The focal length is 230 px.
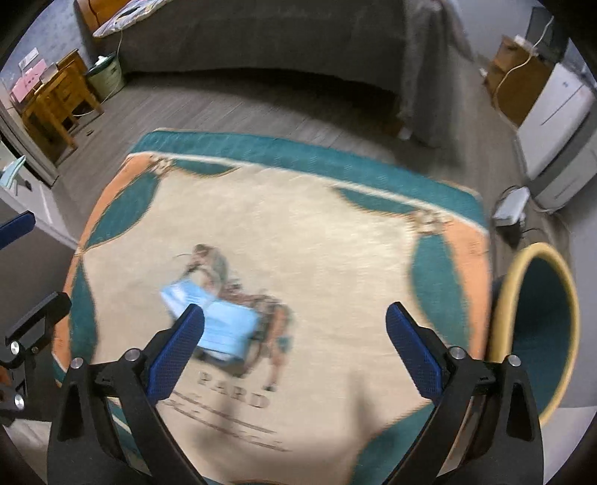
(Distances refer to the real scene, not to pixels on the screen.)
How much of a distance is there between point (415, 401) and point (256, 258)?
0.197 m

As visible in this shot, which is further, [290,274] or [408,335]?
[290,274]

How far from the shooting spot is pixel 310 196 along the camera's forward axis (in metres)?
0.225

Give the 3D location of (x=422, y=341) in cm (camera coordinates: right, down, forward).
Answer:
(5.1, 3.9, 7.6)

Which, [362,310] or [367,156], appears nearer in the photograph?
[362,310]

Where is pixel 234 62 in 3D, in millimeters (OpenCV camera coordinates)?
(-213, -635, 594)

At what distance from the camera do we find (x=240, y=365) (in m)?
0.172

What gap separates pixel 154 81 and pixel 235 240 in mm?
1259

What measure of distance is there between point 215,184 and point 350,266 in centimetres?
16.5

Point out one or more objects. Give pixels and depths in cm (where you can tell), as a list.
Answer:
- trash bin (537, 335)
- face mask (220, 320): 16.5 cm

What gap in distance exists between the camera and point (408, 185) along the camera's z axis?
0.219m

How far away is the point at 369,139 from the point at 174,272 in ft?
1.935

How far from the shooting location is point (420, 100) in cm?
42.3

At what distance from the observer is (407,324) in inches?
3.52

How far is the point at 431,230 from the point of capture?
0.667ft

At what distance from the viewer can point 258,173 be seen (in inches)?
9.27

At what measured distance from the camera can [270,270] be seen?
8.00 inches

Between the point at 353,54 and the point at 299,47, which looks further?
the point at 299,47
